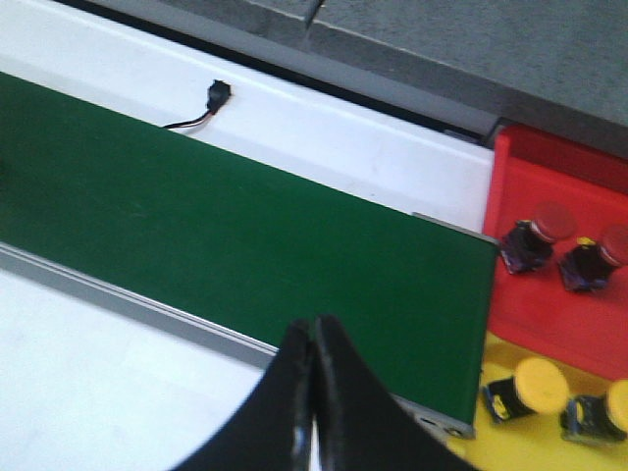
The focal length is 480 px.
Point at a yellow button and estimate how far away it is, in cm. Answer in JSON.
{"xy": [542, 387], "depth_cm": 34.1}
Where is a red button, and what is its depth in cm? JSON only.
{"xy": [554, 221], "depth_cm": 41.5}
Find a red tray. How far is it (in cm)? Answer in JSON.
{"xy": [579, 329], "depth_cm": 44.5}
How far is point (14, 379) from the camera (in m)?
0.380
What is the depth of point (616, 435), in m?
0.357
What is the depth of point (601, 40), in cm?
52.9
